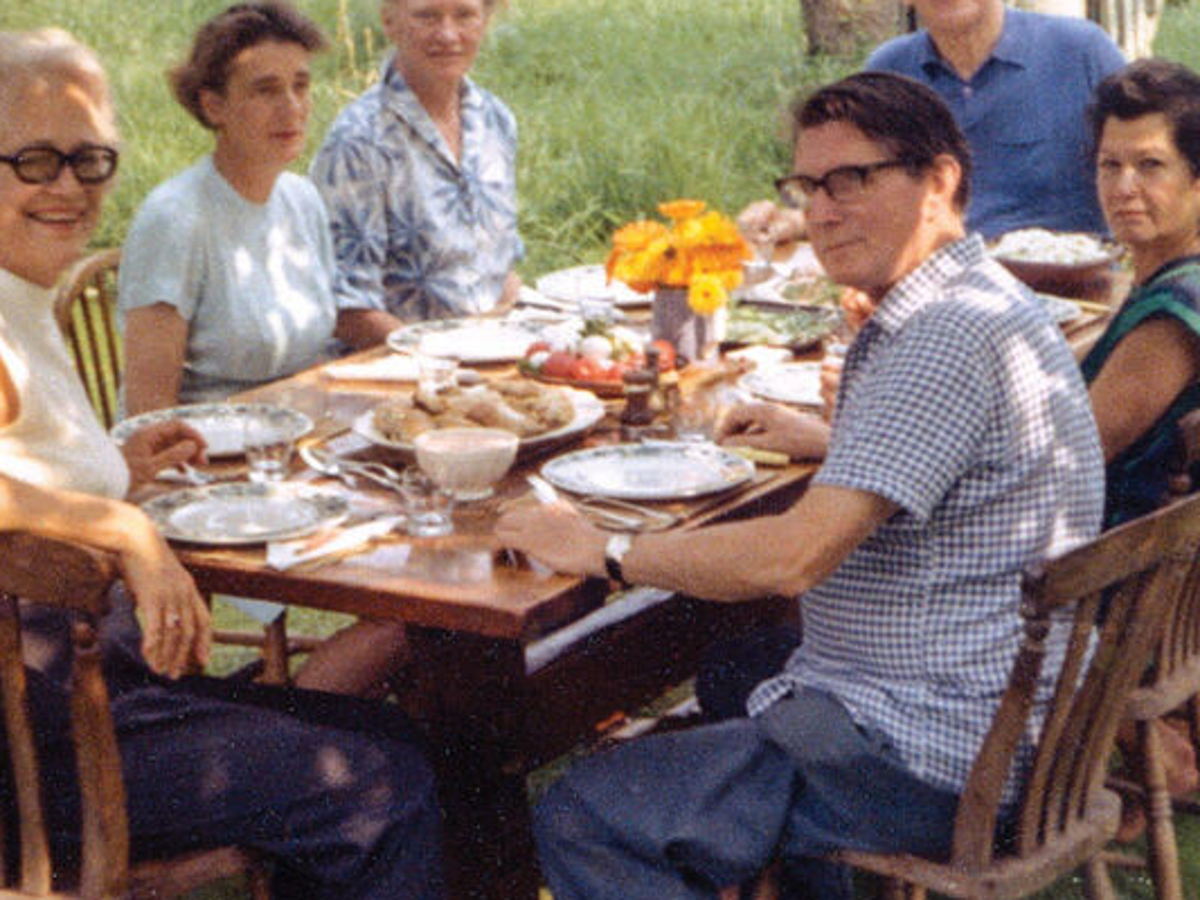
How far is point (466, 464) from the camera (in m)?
3.297
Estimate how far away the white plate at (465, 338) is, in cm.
423.4
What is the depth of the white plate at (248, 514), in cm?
323.6
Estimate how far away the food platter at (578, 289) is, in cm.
480.1
